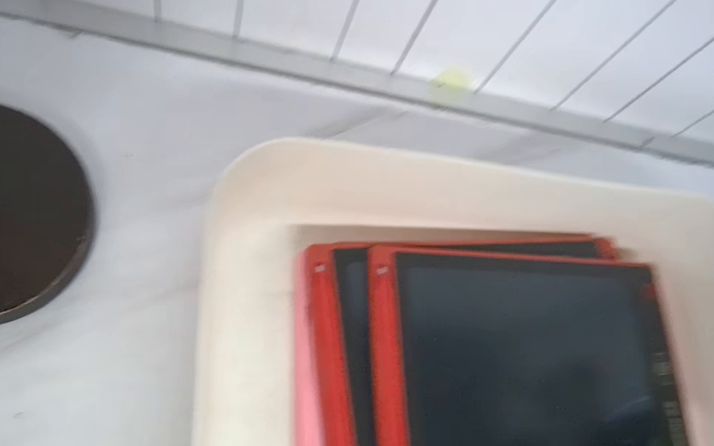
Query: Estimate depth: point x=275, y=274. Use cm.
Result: About 30 cm.
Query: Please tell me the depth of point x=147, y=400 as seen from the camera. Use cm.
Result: About 26 cm.
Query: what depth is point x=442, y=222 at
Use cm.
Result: About 35 cm.
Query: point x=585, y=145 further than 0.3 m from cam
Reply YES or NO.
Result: YES.
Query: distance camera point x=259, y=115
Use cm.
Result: About 35 cm.
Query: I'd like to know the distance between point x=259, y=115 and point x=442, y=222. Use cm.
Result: About 14 cm.
